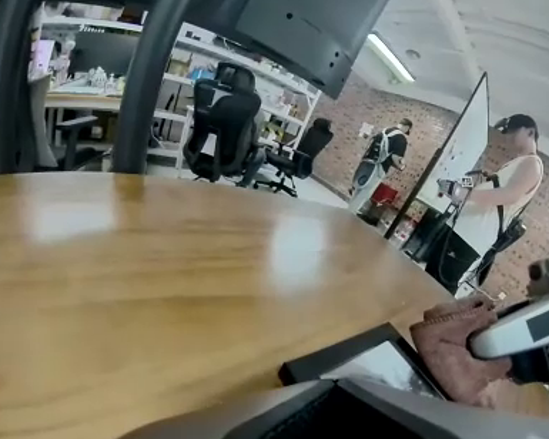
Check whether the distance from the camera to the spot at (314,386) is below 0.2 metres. yes
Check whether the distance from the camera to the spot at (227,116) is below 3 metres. yes
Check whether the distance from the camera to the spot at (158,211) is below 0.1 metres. no
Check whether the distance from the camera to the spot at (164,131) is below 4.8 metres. yes
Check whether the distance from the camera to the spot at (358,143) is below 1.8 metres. no
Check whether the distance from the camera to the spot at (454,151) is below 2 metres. yes
